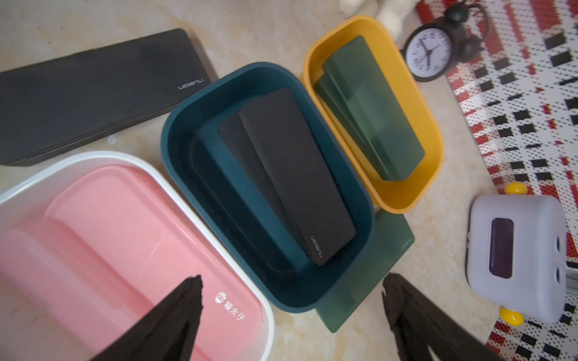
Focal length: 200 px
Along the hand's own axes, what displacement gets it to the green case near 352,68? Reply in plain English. Shift 0.083 m to the right, 0.088 m up and 0.253 m forward.
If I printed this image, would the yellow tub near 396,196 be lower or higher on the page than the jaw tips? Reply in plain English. In the image, the yellow tub near 396,196 appears higher than the jaw tips.
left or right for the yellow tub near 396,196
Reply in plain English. Pretty sure it's right.
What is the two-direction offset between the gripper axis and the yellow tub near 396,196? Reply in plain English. To line the gripper up with the yellow tub near 396,196 in its own frame, it should move 0.162 m to the right and 0.078 m down.
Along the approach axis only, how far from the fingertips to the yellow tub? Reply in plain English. Approximately 0.210 m.
